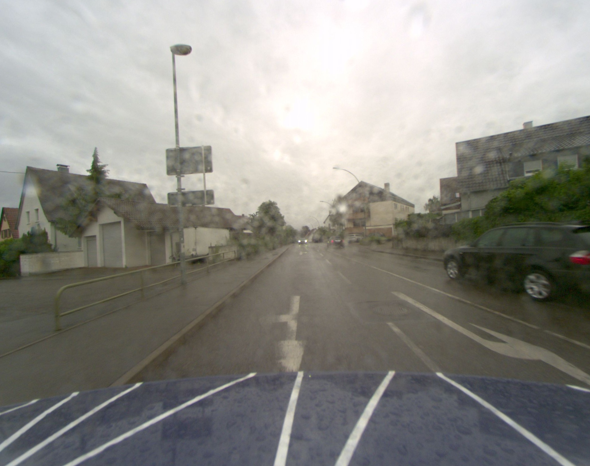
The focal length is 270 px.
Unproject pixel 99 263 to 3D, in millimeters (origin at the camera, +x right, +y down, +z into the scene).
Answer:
(-14970, 2384, 21060)

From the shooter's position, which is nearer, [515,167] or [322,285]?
[322,285]

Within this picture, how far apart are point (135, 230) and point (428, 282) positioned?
63.5ft

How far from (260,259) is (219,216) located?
919cm

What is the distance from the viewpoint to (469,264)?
24.1ft

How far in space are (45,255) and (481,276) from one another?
2784 cm

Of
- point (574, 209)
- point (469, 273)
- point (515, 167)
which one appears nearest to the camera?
point (469, 273)

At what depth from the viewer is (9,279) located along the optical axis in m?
20.7

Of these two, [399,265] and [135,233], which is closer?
[399,265]

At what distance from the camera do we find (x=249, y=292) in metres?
8.35

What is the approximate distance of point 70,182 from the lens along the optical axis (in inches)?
1160

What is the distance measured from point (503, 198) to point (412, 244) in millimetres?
9706

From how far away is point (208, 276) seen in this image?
11.7m

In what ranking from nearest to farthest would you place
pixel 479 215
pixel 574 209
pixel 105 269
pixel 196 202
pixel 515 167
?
1. pixel 196 202
2. pixel 574 209
3. pixel 479 215
4. pixel 515 167
5. pixel 105 269

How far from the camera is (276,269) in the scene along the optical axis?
1386cm

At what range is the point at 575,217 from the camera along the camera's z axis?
8.84 metres

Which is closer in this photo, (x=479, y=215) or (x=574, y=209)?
(x=574, y=209)

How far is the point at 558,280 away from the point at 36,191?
3765 centimetres

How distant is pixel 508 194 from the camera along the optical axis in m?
11.5

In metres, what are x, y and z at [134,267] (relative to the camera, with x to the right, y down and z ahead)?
(-11.35, 2.47, 19.41)

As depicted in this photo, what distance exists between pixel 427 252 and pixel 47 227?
33.1 metres

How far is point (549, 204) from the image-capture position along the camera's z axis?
31.3 ft

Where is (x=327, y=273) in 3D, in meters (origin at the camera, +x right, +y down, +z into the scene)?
(1.41, 1.69, 11.25)
